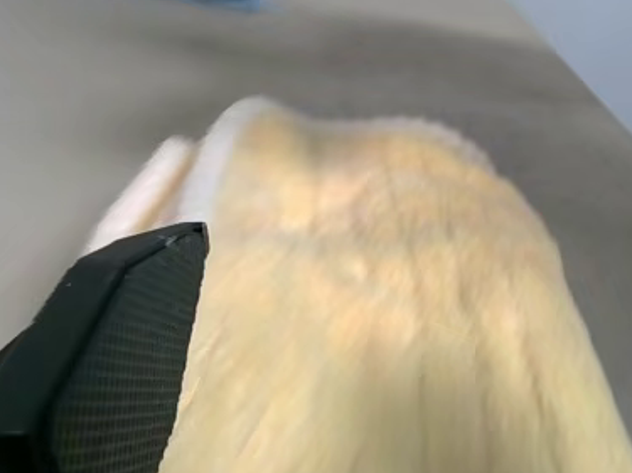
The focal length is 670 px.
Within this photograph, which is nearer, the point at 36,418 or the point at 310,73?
the point at 36,418

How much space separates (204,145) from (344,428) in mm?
122

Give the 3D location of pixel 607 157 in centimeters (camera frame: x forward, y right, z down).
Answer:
(30.5, 13.9, -3.8)

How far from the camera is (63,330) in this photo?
0.071 m

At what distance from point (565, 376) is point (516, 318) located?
0.065 feet

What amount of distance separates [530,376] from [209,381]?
0.074 metres

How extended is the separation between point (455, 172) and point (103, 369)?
0.616ft

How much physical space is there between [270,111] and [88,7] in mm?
153

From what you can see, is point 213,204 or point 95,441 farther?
point 213,204

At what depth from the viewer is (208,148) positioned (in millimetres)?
224

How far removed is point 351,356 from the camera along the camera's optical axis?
0.510 feet

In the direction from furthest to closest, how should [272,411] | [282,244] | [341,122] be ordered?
[341,122], [282,244], [272,411]

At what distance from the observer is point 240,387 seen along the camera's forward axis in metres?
0.141

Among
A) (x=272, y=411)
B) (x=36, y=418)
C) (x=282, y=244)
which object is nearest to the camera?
(x=36, y=418)

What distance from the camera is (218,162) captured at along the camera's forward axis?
0.706ft

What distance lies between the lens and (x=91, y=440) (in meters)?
0.069

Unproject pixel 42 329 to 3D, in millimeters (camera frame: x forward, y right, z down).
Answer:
(72, -28, 10)

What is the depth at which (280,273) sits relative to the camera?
17.5 cm

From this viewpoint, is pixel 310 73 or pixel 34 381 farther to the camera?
pixel 310 73

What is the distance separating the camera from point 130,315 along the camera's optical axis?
7.7cm

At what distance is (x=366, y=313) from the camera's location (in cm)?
16.8

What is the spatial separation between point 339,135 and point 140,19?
0.153 m

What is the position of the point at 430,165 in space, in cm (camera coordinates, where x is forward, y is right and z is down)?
(24.0, 4.2, -2.6)
